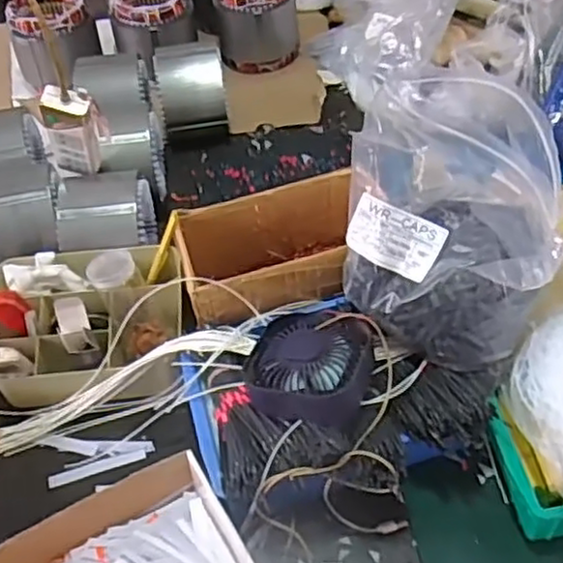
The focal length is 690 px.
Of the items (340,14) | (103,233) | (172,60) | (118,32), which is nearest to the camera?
(103,233)

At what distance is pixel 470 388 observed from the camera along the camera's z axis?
0.71 m

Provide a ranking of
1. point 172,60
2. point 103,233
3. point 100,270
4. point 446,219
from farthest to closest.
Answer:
point 172,60 → point 103,233 → point 100,270 → point 446,219

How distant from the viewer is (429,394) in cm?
69.7

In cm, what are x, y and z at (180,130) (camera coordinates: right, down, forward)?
(-17.8, -26.7, 120.9)

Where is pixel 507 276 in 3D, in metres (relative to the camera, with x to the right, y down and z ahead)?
(0.219, -0.005, 0.665)

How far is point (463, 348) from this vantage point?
2.325 ft

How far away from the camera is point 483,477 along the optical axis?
76.8 centimetres

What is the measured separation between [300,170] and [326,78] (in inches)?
11.40

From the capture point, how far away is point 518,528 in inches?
28.84

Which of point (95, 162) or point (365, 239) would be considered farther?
point (95, 162)

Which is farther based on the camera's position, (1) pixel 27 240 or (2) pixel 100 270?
(1) pixel 27 240

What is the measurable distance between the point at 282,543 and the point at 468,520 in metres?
0.20

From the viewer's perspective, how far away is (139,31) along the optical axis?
125.8cm

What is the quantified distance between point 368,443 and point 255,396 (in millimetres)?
125

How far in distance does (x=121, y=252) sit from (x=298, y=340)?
0.24 m

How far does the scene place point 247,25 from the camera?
4.277ft

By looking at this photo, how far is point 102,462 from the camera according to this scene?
0.82 m

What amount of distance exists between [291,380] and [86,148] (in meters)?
0.44

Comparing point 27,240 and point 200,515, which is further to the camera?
point 27,240

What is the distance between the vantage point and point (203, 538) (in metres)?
0.73

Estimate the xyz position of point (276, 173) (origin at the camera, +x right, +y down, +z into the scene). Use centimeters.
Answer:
(-0.9, -18.1, 115.2)

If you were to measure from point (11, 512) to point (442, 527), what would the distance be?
1.572 ft
